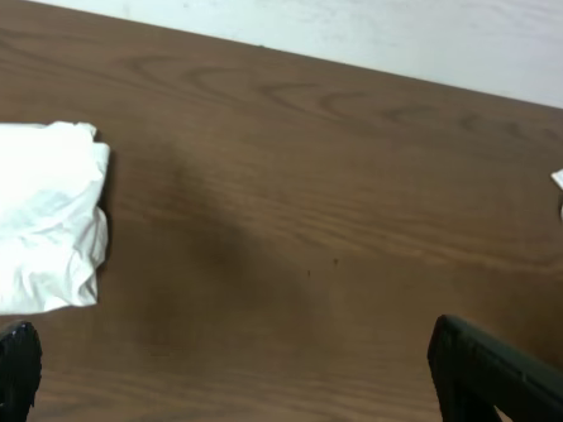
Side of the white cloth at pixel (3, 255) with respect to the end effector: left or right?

left

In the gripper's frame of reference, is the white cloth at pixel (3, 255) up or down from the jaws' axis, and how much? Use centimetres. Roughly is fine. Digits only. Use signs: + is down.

13

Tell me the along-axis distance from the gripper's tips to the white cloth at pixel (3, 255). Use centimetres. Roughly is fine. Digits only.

22

